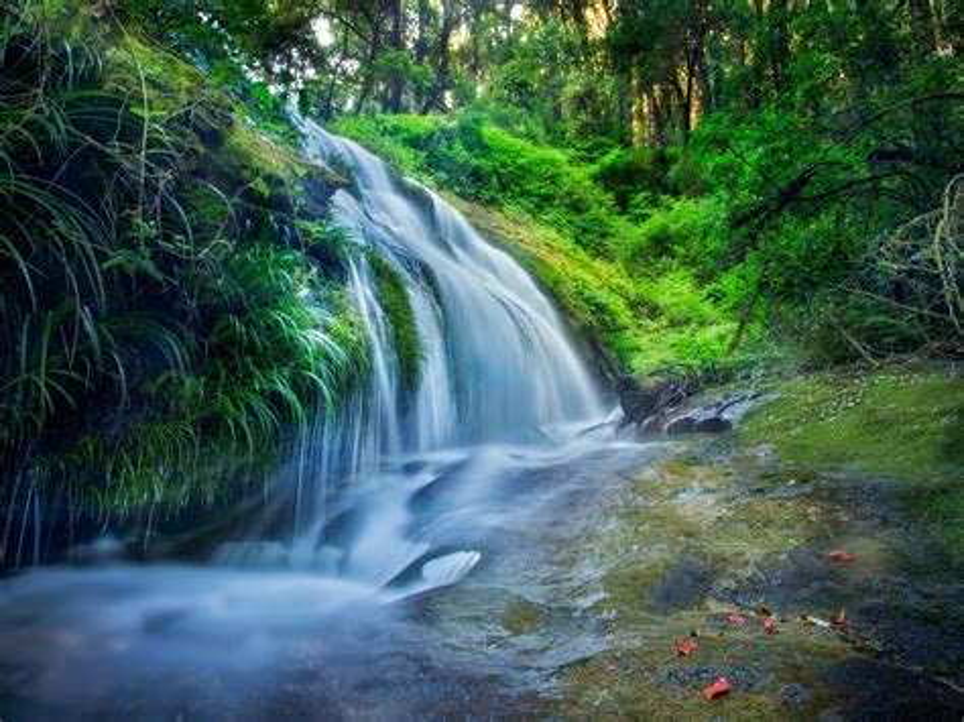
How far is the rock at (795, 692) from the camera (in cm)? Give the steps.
Edge pixels: (779, 693), (811, 693)
Real span ≈ 8.5 cm
Apparent span = 811 - 779 = 32 px
Focal length ≈ 660 px
Depth = focal length × real span / apparent span = 660 × 8.5 / 32 = 175.3 cm
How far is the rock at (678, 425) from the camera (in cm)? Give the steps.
Edge pixels: (665, 427), (695, 423)
Real span ≈ 26.5 cm
Apparent span = √((695 - 665)² + (427 - 423)²) = 30 px
Depth = focal length × real span / apparent span = 660 × 26.5 / 30 = 583.0 cm
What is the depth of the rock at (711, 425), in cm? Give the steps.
Edge pixels: (694, 425), (732, 424)
Real span ≈ 31.3 cm
Apparent span = √((732 - 694)² + (425 - 424)²) = 38 px
Depth = focal length × real span / apparent span = 660 × 31.3 / 38 = 543.6 cm
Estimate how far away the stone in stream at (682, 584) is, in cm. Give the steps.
Edge pixels: (700, 558), (666, 607)
Real span ≈ 23.6 cm
Apparent span = √((700 - 666)² + (607 - 558)²) = 60 px
Depth = focal length × real span / apparent span = 660 × 23.6 / 60 = 259.6 cm
